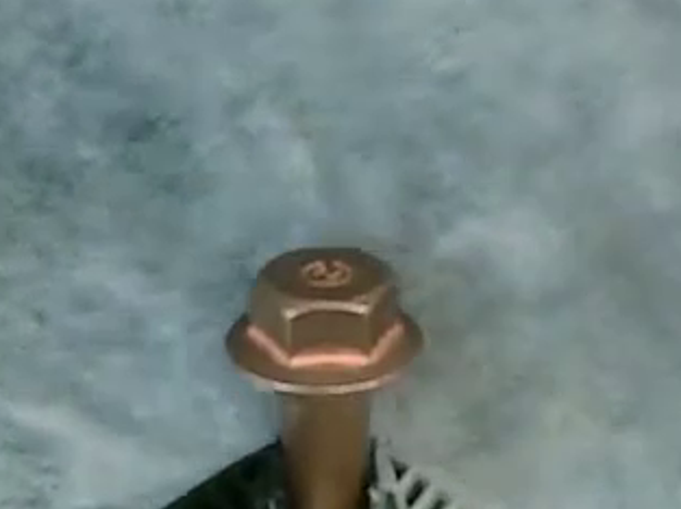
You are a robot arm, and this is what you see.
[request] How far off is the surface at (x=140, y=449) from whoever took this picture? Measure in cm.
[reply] 12.4 cm
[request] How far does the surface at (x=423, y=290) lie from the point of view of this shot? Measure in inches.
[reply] 4.6 in
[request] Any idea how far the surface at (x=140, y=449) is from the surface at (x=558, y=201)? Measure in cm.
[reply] 6.0 cm
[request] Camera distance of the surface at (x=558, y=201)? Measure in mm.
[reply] 114 mm
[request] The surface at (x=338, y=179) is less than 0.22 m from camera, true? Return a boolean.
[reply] true
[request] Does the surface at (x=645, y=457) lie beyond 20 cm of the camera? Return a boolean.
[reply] false
